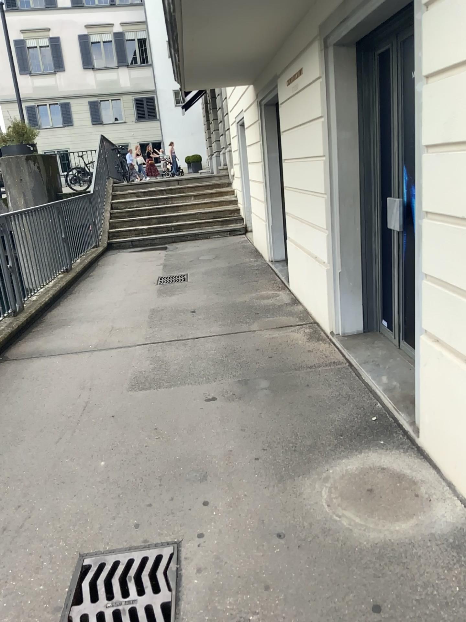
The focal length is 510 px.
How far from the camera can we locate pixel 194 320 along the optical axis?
4.91 meters

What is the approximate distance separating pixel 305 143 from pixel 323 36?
89 cm

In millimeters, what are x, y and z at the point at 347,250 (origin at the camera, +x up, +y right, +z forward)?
(404, 864, 3865)

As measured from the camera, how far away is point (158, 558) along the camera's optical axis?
203cm

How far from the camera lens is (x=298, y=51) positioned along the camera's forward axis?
4047 mm

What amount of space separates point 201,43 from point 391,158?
85.6 inches

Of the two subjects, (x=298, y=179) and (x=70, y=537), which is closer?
(x=70, y=537)

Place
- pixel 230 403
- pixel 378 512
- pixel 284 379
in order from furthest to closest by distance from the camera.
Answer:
pixel 284 379 → pixel 230 403 → pixel 378 512

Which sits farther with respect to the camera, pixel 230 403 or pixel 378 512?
pixel 230 403

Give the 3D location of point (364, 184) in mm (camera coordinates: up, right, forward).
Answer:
(866, 959, 3736)

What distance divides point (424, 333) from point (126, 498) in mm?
1571

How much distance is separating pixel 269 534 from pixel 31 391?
7.41ft

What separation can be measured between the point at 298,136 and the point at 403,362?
7.09 feet

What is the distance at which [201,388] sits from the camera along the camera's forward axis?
3.45 meters

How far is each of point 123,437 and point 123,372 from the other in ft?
3.30

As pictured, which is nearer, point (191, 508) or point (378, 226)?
point (191, 508)

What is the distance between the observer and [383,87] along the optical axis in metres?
3.32

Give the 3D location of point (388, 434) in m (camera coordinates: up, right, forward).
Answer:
(-0.67, 0.80, 2.64)

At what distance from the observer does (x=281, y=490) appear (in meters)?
2.32

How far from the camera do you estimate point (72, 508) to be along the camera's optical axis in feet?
7.68

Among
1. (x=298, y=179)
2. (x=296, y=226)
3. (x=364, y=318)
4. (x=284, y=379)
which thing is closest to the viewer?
(x=284, y=379)

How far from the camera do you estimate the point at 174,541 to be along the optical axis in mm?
2074

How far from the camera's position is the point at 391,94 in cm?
322
